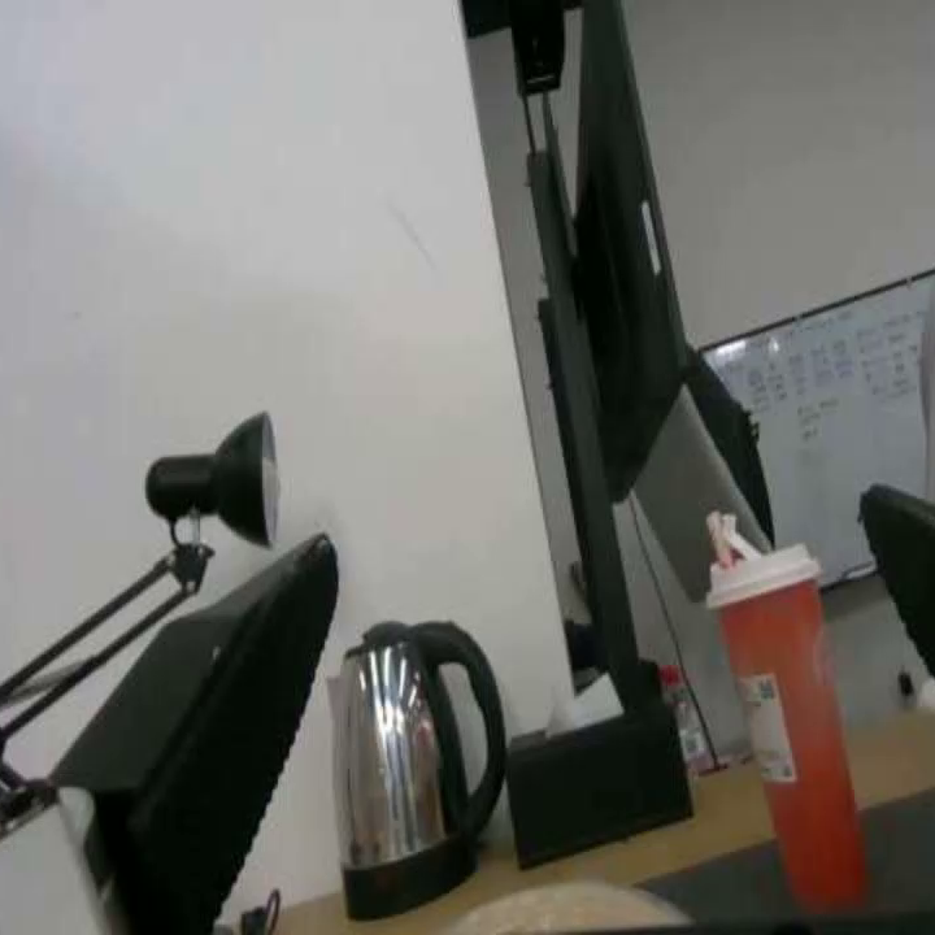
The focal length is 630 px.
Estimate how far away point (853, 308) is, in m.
2.818
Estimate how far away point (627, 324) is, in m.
0.942
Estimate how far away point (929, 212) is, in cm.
283.8
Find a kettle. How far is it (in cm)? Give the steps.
Position in the image: (411, 820)
Edges: (336, 771), (504, 767)
Apparent size = √((504 - 336)² + (771 - 767)²) = 168 px
Real size ≈ 19.8 cm
Depth = focal length × real size / apparent size = 630 × 19.8 / 168 = 74.2 cm
